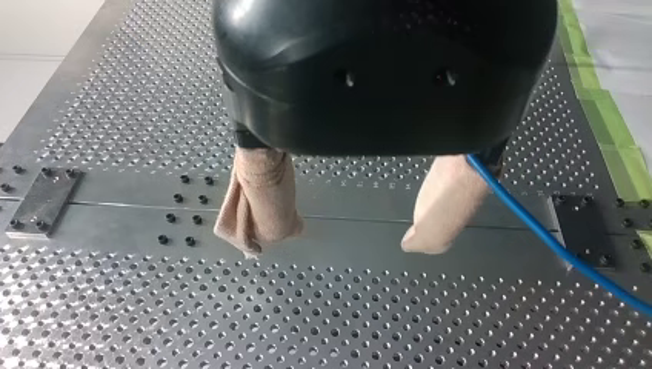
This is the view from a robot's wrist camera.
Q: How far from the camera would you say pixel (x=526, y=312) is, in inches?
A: 18.6 in
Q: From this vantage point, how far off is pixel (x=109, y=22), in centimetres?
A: 79.9 cm
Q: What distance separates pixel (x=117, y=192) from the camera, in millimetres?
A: 564 mm
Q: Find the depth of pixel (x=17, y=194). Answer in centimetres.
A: 56.3 cm
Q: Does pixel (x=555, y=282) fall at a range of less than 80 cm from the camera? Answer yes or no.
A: yes
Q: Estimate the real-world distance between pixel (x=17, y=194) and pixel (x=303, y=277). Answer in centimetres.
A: 36.5 cm
